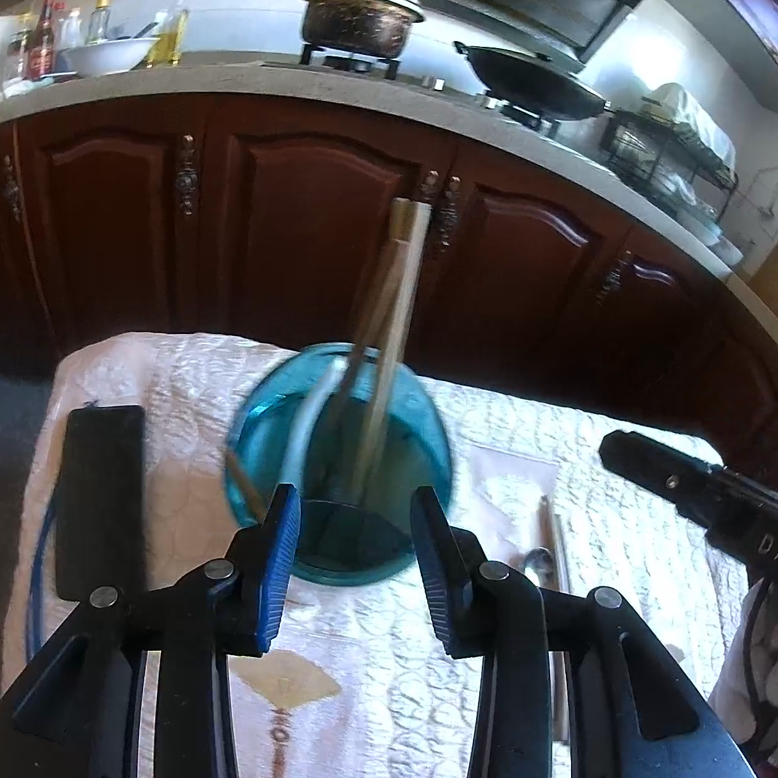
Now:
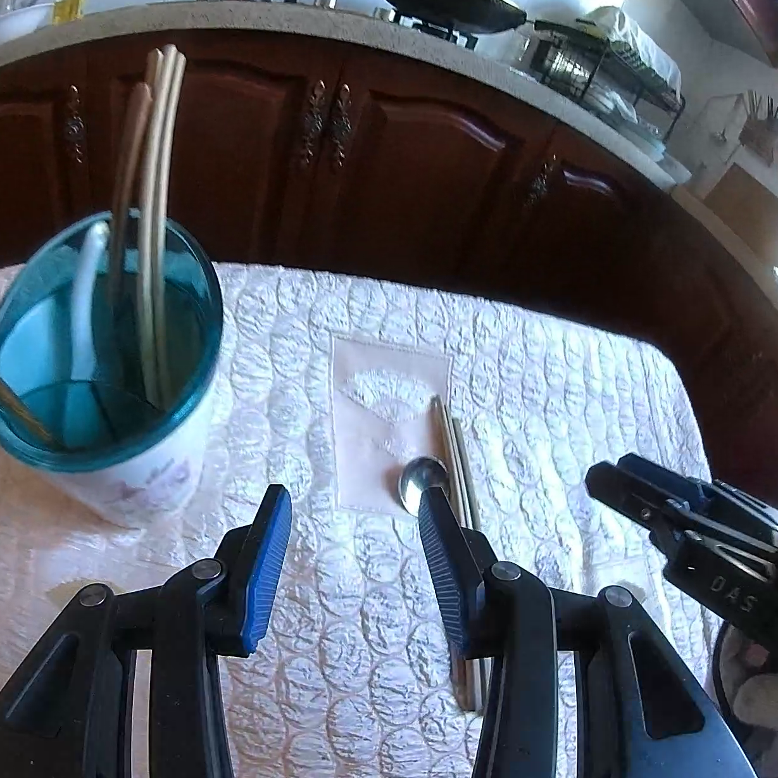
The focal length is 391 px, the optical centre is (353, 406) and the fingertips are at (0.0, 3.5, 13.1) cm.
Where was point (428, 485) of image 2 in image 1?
[540, 571]
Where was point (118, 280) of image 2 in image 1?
[345, 405]
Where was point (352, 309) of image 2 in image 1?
[490, 423]
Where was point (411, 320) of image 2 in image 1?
[532, 433]
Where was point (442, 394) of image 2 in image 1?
[548, 494]
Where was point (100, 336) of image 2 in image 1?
[314, 449]
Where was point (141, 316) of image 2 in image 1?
[364, 444]
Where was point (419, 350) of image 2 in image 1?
[535, 458]
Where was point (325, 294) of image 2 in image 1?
[470, 409]
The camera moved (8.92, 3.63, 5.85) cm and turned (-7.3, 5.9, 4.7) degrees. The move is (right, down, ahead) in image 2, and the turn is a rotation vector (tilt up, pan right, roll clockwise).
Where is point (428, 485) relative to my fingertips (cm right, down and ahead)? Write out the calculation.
Match in image 1: (540, 571)
Lens distortion: too large to triangulate
Depth by eye ≈ 27.0 cm
Right of the camera ≈ 5.3 cm
Down from the camera ≈ 5.6 cm
Offset = (right, down, depth) − fingertips = (5.3, 5.6, 27.0) − (0.0, 3.5, 13.1) = (5.3, 2.1, 13.9) cm
Between the fingers? no
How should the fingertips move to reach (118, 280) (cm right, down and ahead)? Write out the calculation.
Match in image 1: (345, 405)
Lens distortion: too large to triangulate
Depth by eye ≈ 16.4 cm
Right of the camera ≈ -11.8 cm
Down from the camera ≈ -6.3 cm
Offset = (right, down, depth) − fingertips = (-11.8, -6.3, 16.4) − (0.0, 3.5, 13.1) = (-11.8, -9.8, 3.3) cm
Between the fingers? no
